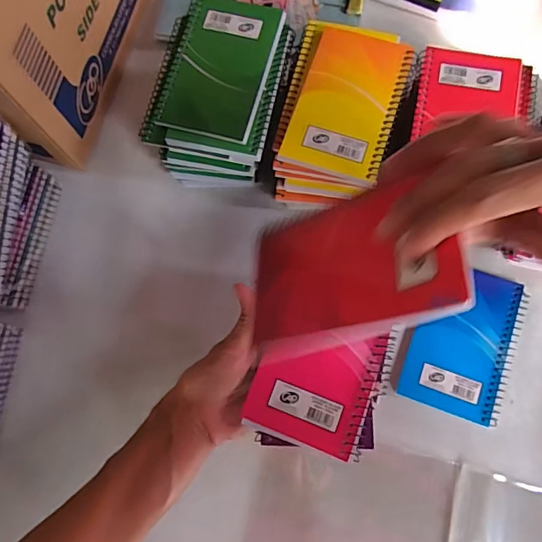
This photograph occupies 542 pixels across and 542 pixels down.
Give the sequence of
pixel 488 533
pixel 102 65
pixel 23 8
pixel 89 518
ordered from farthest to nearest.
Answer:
pixel 102 65, pixel 488 533, pixel 23 8, pixel 89 518

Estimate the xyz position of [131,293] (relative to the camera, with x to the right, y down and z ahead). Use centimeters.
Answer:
(-13.2, 2.2, 45.0)

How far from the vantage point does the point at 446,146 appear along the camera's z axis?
0.22 m

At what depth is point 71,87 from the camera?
42.7 centimetres

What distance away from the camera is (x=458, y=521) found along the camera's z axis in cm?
39.4

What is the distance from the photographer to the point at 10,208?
40.3cm

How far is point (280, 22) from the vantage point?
41.5cm

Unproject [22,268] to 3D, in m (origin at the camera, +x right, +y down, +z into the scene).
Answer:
(-0.230, -0.002, 0.440)

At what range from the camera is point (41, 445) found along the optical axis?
0.42 m

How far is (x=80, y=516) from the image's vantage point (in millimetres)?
301

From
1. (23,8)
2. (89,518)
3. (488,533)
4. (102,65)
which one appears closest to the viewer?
(89,518)

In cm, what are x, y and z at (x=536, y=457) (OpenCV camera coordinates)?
(22.3, 15.7, 40.2)

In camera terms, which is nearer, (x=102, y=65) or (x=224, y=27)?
(x=224, y=27)

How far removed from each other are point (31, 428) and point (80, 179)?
239 millimetres

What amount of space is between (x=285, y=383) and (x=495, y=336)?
0.676ft

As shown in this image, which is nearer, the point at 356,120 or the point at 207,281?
the point at 356,120

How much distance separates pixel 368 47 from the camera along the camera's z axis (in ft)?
1.37

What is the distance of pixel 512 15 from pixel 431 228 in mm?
421

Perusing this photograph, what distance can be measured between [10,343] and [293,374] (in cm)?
26.5

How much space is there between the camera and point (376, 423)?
0.41 metres

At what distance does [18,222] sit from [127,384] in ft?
0.57

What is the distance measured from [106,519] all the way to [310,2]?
1.703 feet

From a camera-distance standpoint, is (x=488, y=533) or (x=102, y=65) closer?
(x=488, y=533)
